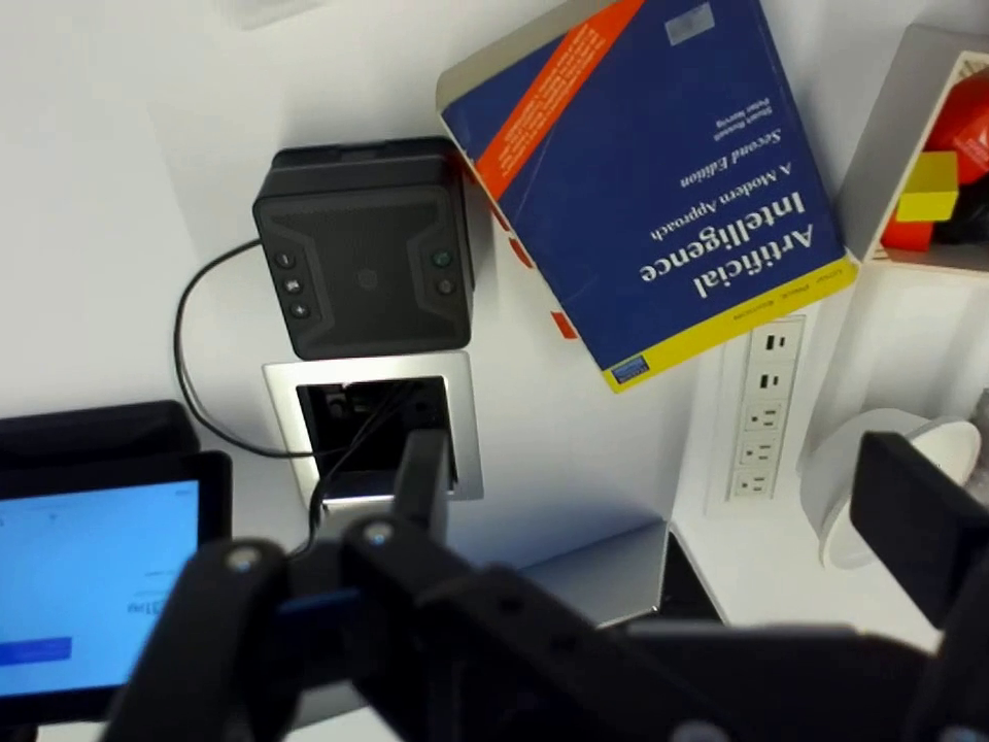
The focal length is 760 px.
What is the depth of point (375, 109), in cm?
48.0
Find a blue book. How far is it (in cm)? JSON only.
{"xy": [644, 186], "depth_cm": 47.1}
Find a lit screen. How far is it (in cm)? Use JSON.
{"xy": [47, 587], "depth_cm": 54.0}
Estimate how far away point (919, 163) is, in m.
0.46
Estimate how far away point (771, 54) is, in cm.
42.8
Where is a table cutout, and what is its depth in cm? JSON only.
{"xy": [465, 428], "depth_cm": 63.4}
